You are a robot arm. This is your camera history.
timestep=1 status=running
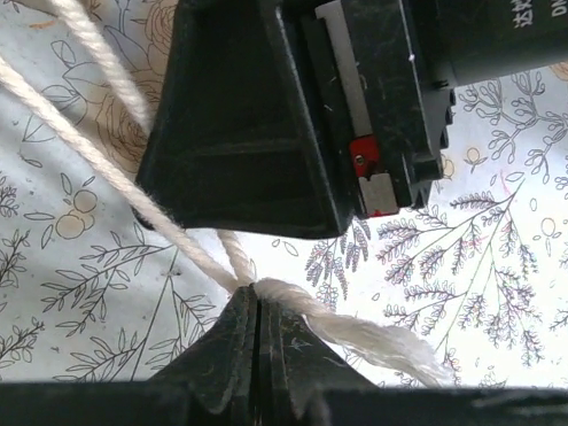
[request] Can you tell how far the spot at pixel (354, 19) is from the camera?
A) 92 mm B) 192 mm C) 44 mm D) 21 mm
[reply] A
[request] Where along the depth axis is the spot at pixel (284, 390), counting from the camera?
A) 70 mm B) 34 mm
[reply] A
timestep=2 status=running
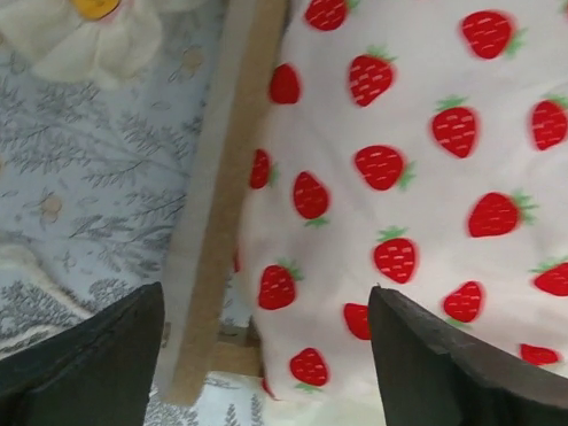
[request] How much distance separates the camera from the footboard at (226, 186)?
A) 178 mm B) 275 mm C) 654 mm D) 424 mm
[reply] A
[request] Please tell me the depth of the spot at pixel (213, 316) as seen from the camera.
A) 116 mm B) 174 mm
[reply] B
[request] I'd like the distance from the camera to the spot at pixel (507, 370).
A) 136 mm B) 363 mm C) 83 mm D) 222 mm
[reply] C
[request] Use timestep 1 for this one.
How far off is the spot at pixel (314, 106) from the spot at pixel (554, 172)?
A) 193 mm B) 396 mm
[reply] A
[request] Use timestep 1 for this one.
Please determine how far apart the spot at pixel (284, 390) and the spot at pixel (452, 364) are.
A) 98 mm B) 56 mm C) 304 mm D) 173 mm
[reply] D
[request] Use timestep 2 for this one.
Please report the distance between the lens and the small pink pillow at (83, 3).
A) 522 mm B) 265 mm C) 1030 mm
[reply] B
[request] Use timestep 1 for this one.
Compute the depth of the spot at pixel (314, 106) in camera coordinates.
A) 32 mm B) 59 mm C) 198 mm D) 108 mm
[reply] D
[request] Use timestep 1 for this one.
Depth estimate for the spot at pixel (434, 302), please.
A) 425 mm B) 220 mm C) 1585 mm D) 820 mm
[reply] B
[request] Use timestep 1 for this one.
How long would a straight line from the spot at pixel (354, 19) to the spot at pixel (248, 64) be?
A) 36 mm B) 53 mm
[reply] A
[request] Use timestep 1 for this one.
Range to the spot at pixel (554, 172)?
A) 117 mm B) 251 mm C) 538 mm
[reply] B
